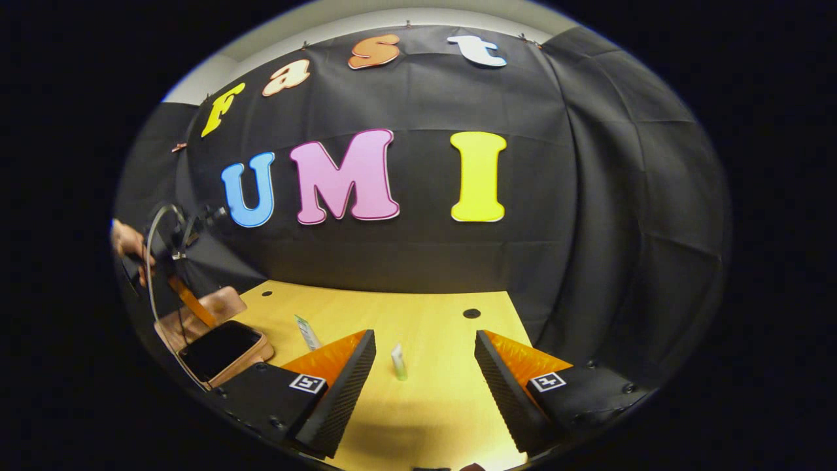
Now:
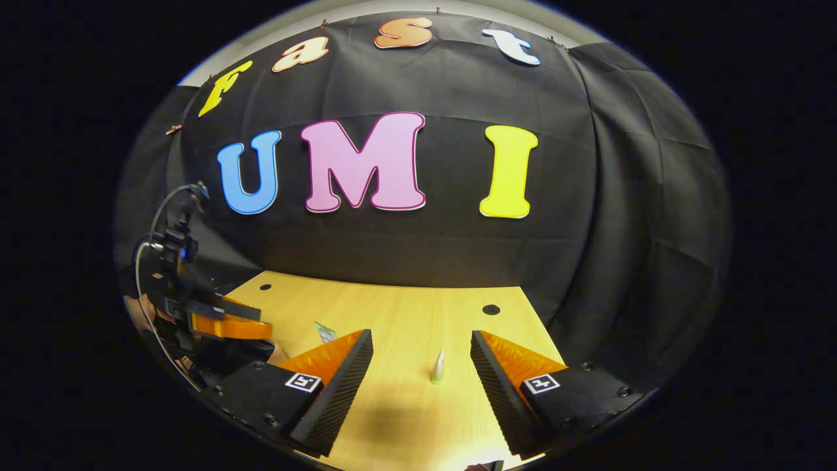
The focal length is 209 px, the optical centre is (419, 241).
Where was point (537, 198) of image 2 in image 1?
[512, 200]
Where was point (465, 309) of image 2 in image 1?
[445, 313]
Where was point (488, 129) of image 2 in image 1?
[453, 137]
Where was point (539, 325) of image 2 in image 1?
[521, 330]
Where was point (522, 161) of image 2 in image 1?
[490, 164]
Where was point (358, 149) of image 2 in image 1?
[338, 166]
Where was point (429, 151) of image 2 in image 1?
[399, 163]
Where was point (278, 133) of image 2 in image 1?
[272, 155]
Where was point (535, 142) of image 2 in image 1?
[503, 145]
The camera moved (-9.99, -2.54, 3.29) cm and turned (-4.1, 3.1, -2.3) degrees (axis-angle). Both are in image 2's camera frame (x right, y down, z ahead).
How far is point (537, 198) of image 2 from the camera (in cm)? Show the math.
Same point in image 1: (512, 200)
Lens distortion: too large to triangulate
Estimated depth ≈ 54.0 cm
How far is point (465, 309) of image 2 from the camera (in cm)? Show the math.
Same point in image 1: (445, 313)
Lens distortion: too large to triangulate
Estimated depth ≈ 59.3 cm
